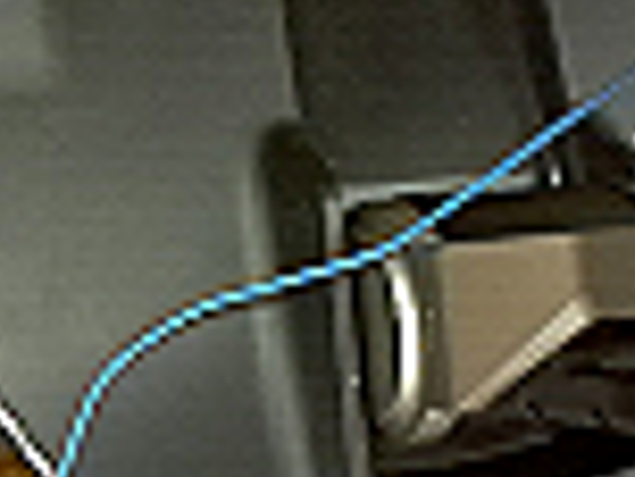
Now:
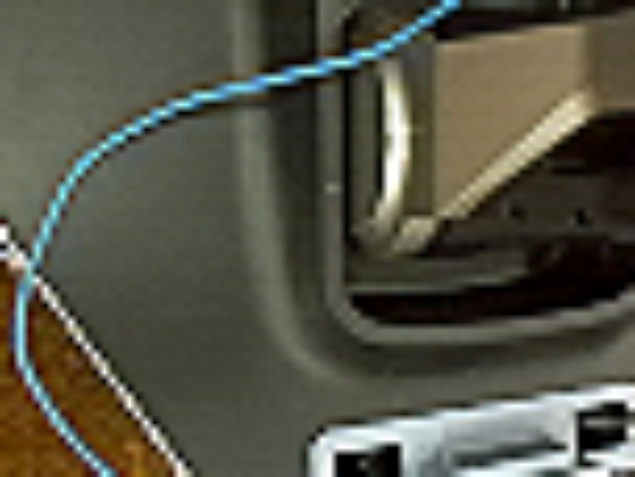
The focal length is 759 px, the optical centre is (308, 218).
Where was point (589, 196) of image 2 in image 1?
[602, 397]
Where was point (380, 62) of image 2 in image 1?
[385, 263]
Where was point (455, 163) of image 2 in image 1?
[468, 360]
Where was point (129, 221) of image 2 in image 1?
[154, 427]
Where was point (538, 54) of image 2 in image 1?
[535, 262]
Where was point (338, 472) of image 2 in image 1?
out of view
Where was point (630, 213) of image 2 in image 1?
out of view
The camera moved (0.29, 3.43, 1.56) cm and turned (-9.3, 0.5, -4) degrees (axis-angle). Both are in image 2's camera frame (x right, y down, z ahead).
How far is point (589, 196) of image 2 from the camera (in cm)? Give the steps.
Match in image 1: (602, 397)
Lens distortion: small
Corrected for the turn = (602, 397) rotated by (9.3, -0.5, 4) degrees = (578, 289)
Shift in y = 289 - 196 = 93 px
Pixels from centre = 289 - 218 = 71 px
Depth = (focal length * move down - pixels from centre * move ahead) / shift = (759 * 3.43 - 71 * 1.56) / 93 = (2603.37 - 110.76) / 93 = 2492.61 / 93 = 26.8 cm
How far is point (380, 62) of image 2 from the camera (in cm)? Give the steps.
Match in image 1: (385, 263)
Lens distortion: small
Corrected for the turn = (385, 263) rotated by (9.3, -0.5, 4) degrees = (380, 145)
Shift in y = 145 - 62 = 83 px
Pixels from centre = 145 - 218 = -73 px
Depth = (focal length * move down - pixels from centre * move ahead) / shift = (759 * 3.43 - (-73) * 1.56) / 83 = (2603.37 - (-113.88)) / 83 = 2717.25 / 83 = 32.7 cm
